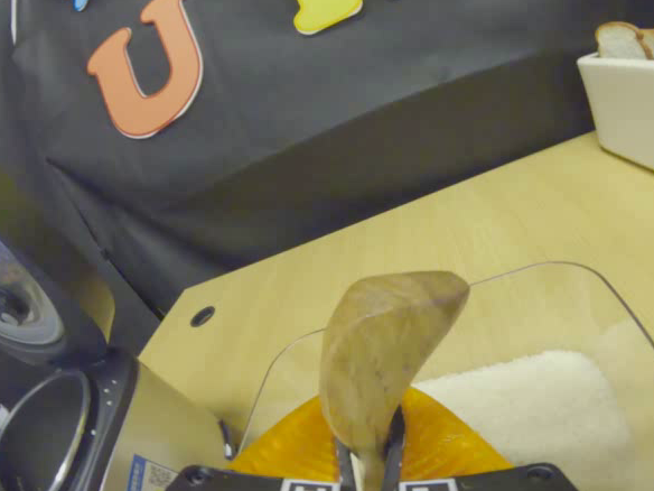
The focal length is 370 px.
1. Work out which of the spot at <311, 225> and the spot at <349, 403> is closer to the camera.
That's the spot at <349, 403>.
2. farther from camera: the spot at <355, 249> or the spot at <344, 479>?
It's the spot at <355, 249>.
3. Of the spot at <563, 178> and the spot at <127, 43>, which lies nearer to the camera?
The spot at <563, 178> is in front.
4. How far does the spot at <354, 133> sit from the spot at <344, 479>? Measure in cm.
Around 57.3 cm, point to point.
5. Compute the depth of the spot at <354, 133> in camera coordinates. Measure in cm.
Roughly 57.9 cm from the viewpoint.
6. I'd like to know the distance between the spot at <349, 403> and the spot at <311, 225>. Measure in cm.
Roughly 63.6 cm in a straight line.
